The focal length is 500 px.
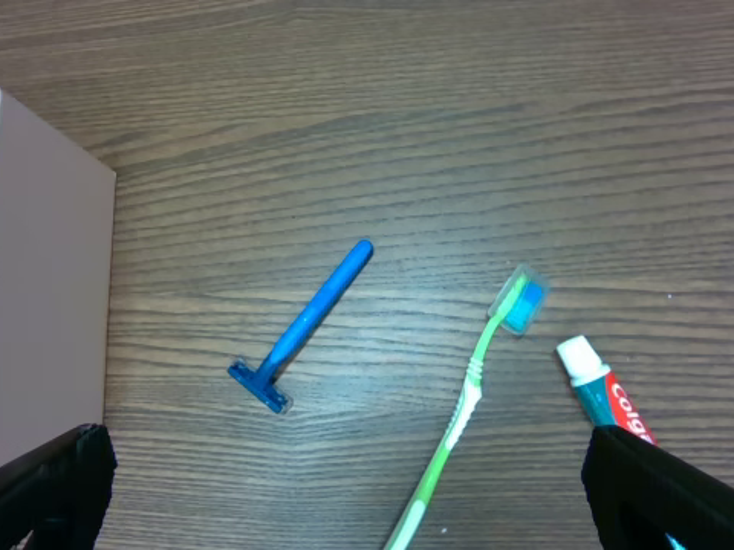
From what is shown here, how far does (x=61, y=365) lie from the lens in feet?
0.86

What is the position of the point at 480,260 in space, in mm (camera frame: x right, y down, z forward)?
(68, -9, 303)

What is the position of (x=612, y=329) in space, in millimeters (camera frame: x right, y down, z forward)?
(139, 31, 288)

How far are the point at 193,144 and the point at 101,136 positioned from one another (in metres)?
0.07

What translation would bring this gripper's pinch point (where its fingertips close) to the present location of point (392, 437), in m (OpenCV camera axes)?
(0.019, 0.058, 0.188)

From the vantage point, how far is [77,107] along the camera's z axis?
1.164 ft

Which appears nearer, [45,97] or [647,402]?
[647,402]

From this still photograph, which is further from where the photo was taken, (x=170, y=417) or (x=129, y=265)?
(x=129, y=265)

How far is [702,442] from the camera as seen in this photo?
0.27 m

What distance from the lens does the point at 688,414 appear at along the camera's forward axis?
0.27 metres

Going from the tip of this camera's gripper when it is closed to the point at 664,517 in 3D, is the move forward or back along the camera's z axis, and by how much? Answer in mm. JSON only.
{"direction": "back", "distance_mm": 21}

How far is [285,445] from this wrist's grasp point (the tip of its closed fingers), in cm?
20.7

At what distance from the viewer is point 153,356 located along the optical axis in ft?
1.00

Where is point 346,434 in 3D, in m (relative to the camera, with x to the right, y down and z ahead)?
(-0.012, 0.092, 0.285)

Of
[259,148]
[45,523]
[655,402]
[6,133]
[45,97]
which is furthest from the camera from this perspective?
[45,97]

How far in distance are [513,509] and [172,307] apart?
0.763ft

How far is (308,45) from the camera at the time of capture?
1.151ft

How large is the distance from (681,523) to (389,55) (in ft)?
1.09

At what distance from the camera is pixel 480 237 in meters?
0.31

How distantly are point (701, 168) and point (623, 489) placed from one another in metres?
0.29

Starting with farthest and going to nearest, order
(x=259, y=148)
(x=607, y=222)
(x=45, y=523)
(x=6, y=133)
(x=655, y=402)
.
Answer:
(x=259, y=148) → (x=607, y=222) → (x=655, y=402) → (x=6, y=133) → (x=45, y=523)

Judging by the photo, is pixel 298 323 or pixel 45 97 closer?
pixel 298 323

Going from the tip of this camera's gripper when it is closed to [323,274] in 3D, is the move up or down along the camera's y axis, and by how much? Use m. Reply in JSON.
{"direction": "up", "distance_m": 0.035}

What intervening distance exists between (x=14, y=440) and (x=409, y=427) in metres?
0.20

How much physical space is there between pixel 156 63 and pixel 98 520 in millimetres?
353

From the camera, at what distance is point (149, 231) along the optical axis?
1.069 ft

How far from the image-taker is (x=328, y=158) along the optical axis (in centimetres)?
32.8
